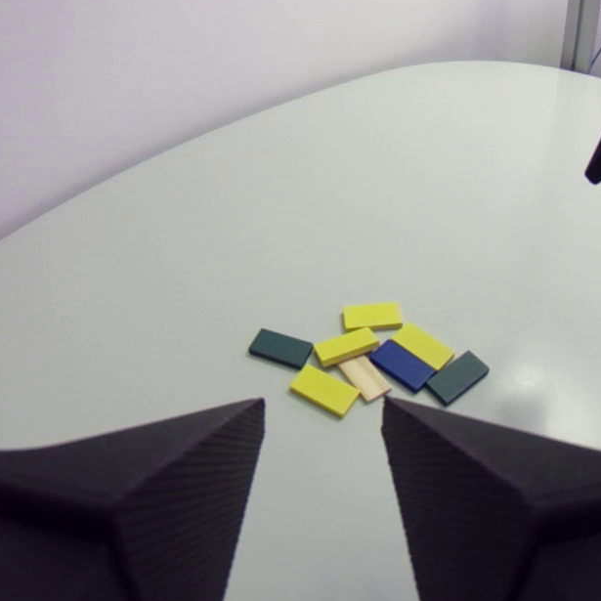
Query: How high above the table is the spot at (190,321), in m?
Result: 0.000 metres
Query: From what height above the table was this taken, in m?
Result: 0.252 metres
